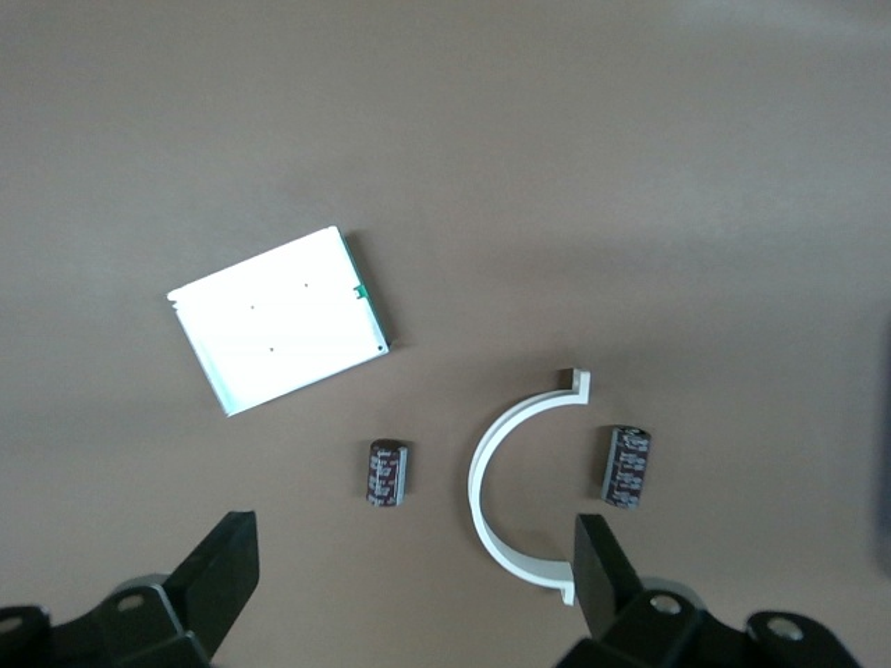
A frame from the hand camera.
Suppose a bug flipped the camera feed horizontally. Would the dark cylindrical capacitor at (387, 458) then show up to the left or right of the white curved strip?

Right

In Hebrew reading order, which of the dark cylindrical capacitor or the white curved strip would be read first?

The white curved strip

